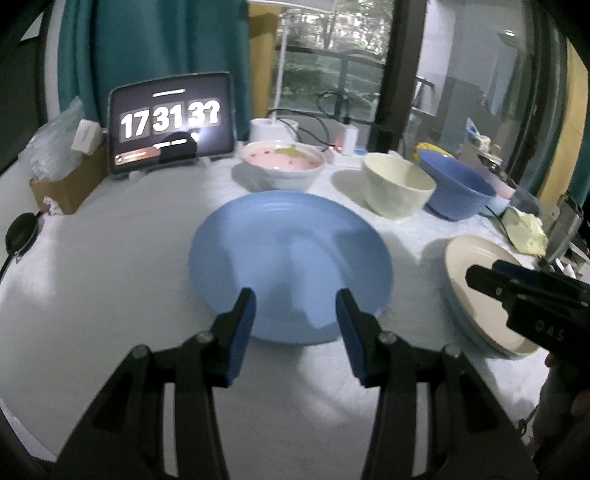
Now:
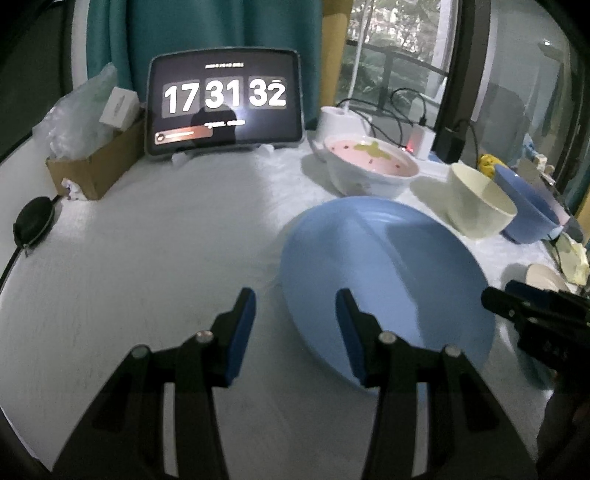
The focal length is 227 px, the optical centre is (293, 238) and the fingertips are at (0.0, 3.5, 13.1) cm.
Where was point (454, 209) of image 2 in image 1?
[369, 194]
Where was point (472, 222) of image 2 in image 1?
[387, 203]
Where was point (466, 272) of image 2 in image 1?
[370, 247]
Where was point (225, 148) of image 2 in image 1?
[171, 163]
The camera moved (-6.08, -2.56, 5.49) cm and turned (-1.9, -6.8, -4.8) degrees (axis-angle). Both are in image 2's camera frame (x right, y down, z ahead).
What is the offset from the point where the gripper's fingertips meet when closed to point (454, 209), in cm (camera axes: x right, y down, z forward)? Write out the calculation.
In image 1: (369, 194)
Lens distortion: too large to triangulate
Estimated depth ≈ 23.6 cm
Right of the camera ≈ 20.9 cm
Down from the camera ≈ -3.7 cm
From the fingertips = (right, down, depth) - fingertips = (20.9, -3.7, 23.6) - (0.0, 3.5, 13.1) = (20.9, -7.2, 10.5) cm
Between the fingers? no
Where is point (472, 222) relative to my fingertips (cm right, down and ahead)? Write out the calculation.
In image 1: (387, 203)
Lens distortion: too large to triangulate
Estimated depth ≈ 21.5 cm
Right of the camera ≈ 22.3 cm
Down from the camera ≈ -2.0 cm
From the fingertips = (right, down, depth) - fingertips = (22.3, -2.0, 21.5) - (0.0, 3.5, 13.1) = (22.3, -5.5, 8.4) cm
Between the fingers? no
